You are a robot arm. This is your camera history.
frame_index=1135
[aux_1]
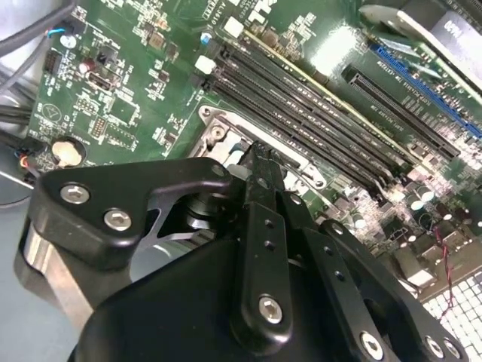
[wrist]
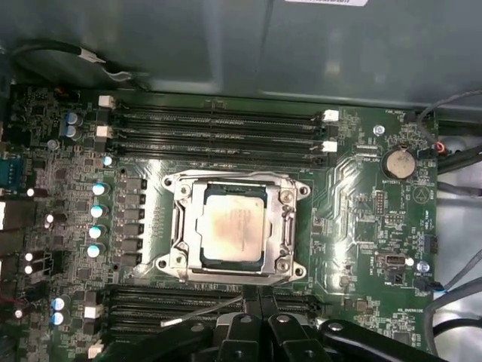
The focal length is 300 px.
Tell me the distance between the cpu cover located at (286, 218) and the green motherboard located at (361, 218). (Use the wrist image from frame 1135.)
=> around 0.055 m
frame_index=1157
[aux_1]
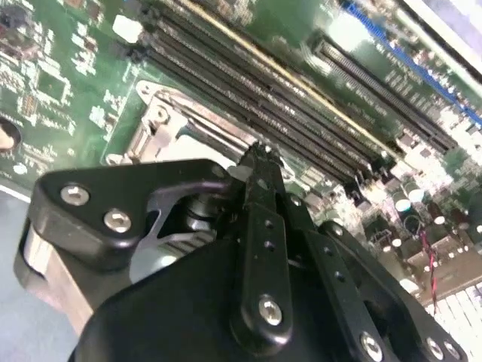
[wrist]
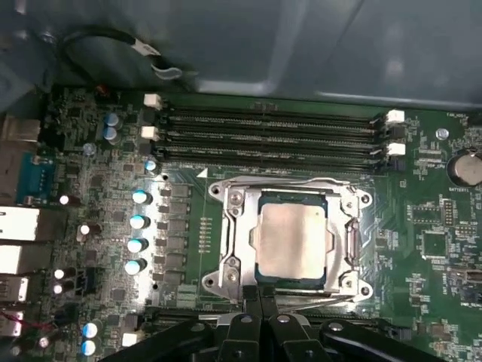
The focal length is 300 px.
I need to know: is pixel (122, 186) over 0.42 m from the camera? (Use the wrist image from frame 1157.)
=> no
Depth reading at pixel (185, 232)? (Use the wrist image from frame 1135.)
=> around 0.200 m
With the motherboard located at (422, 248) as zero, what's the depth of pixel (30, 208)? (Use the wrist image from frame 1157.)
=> around -0.030 m
